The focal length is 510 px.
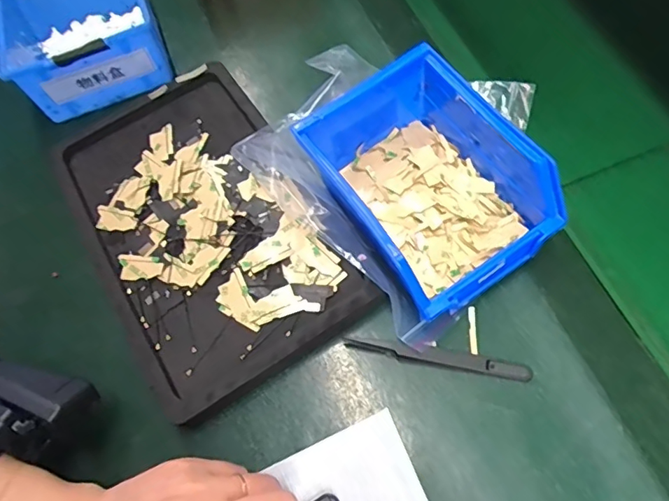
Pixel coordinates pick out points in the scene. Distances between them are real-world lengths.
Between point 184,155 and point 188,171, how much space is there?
0.066 feet

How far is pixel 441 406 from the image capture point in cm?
30.7

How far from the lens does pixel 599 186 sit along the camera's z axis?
1.206 ft

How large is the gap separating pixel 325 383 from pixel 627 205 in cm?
24.5

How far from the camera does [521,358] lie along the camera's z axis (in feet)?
1.030

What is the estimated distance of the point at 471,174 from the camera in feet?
1.130

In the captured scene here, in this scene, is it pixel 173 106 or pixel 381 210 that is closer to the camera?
pixel 381 210

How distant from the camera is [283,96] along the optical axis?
1.443 ft

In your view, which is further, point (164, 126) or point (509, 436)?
point (164, 126)

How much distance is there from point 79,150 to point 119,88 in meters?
0.075

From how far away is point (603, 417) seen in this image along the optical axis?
29.6 cm

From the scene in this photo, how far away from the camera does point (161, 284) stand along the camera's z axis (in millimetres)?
355

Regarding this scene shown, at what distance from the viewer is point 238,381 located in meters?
0.308

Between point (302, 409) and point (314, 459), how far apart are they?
1.22 inches

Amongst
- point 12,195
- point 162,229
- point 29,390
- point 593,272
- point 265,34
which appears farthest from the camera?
point 265,34

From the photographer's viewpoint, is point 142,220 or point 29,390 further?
point 142,220

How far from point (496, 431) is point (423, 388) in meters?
0.048

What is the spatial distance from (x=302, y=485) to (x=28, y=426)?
153mm

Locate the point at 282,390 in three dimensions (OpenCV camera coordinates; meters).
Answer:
(-0.033, 0.089, 0.324)

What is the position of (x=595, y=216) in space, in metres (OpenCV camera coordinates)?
(0.182, -0.024, 0.356)

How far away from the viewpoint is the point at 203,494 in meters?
0.242

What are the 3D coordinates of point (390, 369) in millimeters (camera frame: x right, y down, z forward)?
(35, 75, 322)

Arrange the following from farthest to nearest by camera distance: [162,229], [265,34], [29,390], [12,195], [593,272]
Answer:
[265,34]
[12,195]
[162,229]
[593,272]
[29,390]
